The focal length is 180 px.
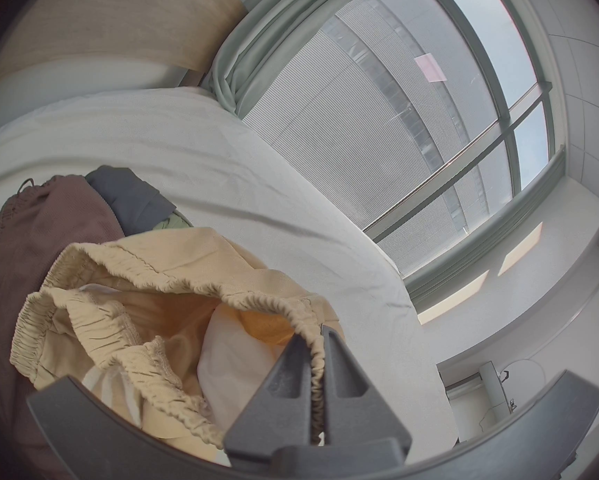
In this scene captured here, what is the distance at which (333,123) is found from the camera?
997 mm

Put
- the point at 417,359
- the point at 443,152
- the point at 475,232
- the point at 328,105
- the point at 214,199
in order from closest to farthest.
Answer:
the point at 214,199 → the point at 417,359 → the point at 328,105 → the point at 443,152 → the point at 475,232

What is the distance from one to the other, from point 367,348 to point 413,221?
1.23m

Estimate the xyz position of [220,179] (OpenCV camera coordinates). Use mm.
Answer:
(-210, -159, 446)

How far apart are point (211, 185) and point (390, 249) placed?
150.1 cm

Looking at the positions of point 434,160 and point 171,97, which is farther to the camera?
point 434,160

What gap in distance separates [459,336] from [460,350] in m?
0.14

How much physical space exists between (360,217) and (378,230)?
0.19 meters

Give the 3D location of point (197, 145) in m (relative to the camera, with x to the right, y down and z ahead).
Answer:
(-0.301, -0.270, 0.450)

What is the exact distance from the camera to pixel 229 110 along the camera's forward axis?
0.80 meters

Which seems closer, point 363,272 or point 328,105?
point 363,272

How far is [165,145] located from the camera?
350mm

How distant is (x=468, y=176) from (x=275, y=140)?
1.51 m

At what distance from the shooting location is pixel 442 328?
146.1 cm

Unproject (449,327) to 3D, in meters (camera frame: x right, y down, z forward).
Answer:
(1.553, 0.941, 1.407)

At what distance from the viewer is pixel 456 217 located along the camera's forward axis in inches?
50.14

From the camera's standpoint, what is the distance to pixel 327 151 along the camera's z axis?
1113 mm

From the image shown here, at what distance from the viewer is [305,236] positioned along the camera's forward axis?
0.60 m

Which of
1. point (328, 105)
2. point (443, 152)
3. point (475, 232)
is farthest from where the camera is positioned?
point (475, 232)

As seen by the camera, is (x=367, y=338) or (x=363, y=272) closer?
(x=367, y=338)

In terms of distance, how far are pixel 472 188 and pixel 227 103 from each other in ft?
6.22

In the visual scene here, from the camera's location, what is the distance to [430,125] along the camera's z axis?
945mm

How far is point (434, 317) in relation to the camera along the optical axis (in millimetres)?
1600
